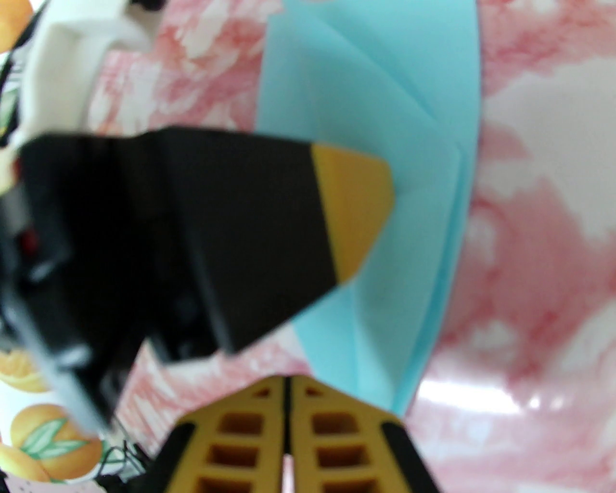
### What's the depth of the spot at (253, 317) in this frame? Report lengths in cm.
7.5 cm

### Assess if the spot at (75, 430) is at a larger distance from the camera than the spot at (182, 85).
yep

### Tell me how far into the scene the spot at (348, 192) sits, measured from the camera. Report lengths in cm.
7.4 cm

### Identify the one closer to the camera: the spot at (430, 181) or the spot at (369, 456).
the spot at (369, 456)

